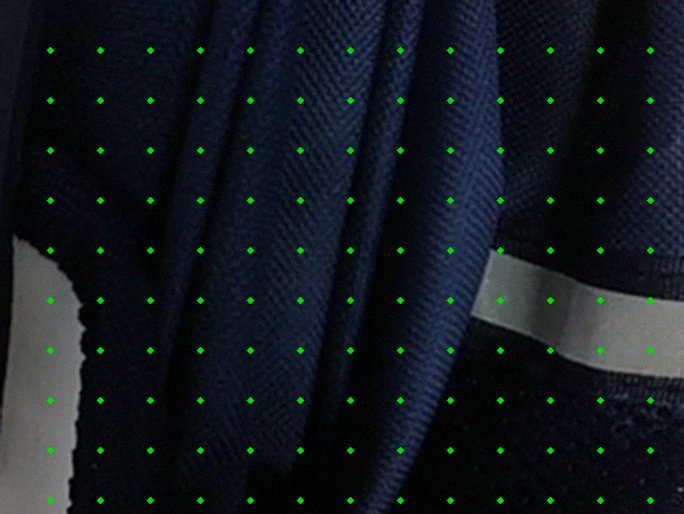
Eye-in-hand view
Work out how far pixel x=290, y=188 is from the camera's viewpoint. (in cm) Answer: 9.8
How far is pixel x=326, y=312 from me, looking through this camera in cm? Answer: 10.2
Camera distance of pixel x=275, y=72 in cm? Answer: 9.6
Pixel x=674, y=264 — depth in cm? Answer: 9.5
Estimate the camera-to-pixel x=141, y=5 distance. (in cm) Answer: 10.4
